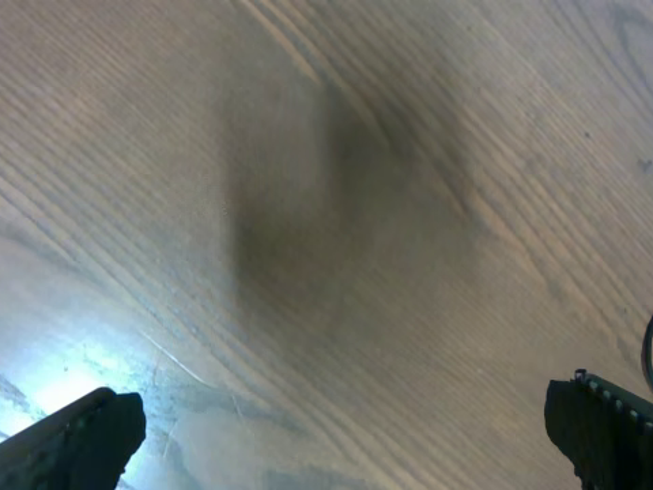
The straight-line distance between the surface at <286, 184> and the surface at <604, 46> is 12.0 in.
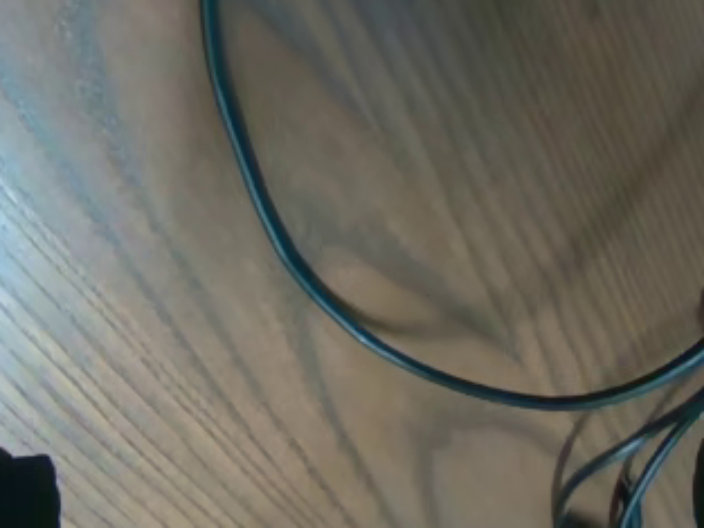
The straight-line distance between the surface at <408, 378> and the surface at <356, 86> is 4.3 in.
